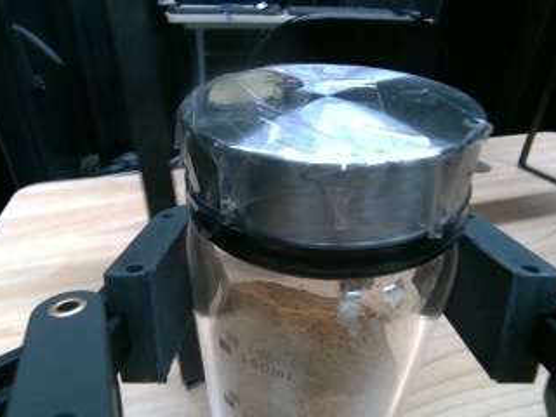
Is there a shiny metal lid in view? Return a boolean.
true
